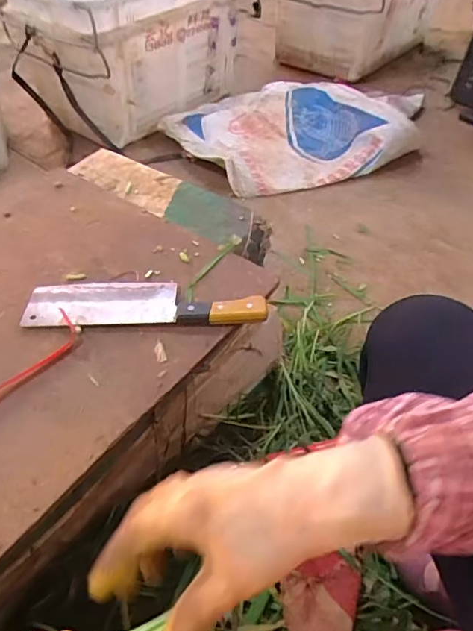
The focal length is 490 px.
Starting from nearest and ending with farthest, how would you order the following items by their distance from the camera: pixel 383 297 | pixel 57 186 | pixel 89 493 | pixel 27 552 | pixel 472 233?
1. pixel 27 552
2. pixel 89 493
3. pixel 57 186
4. pixel 383 297
5. pixel 472 233

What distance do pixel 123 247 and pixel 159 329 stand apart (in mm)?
150

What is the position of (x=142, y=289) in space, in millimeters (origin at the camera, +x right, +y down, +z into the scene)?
(-110, -30, 568)

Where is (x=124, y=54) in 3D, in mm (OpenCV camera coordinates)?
(-306, -710, 1332)

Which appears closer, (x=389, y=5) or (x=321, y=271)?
(x=321, y=271)

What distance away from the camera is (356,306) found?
43.09 inches

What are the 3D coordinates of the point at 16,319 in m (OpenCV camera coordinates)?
(-0.248, 0.005, 0.537)

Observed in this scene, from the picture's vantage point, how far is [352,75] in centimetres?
180.2

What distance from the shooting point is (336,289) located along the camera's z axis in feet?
3.661

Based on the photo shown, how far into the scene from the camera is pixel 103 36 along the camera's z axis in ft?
4.082

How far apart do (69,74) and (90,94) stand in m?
0.074

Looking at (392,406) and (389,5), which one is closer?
(392,406)

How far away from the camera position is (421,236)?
1.253 meters

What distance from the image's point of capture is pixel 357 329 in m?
1.025

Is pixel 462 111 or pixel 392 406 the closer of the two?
pixel 392 406

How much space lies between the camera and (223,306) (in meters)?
0.534

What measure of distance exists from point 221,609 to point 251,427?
20.84 inches

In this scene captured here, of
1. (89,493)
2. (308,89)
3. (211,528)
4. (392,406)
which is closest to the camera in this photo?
(211,528)

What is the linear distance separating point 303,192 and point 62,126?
2.601 feet

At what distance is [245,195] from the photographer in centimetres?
133.5

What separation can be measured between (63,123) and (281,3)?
0.922 meters

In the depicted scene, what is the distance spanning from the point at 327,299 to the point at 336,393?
26.2cm

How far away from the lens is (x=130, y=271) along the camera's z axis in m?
0.594
